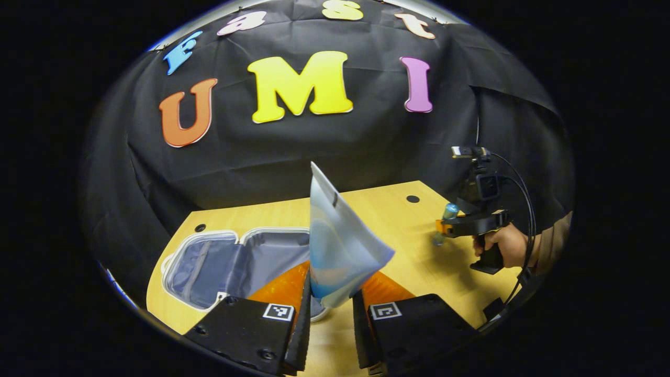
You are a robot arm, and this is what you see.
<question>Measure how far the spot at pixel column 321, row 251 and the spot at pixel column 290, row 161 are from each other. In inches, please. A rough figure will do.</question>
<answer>approx 20 in</answer>
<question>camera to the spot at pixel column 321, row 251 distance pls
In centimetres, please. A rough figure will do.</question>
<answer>9 cm or so.</answer>
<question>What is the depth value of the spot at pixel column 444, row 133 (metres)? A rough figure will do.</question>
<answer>It's roughly 0.57 m from the lens.</answer>
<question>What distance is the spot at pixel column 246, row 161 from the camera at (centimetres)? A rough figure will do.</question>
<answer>The spot at pixel column 246, row 161 sits about 52 cm away.</answer>
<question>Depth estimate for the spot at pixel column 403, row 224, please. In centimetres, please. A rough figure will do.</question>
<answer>Its depth is about 45 cm.</answer>
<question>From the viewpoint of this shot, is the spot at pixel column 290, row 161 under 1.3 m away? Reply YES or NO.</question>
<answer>YES</answer>
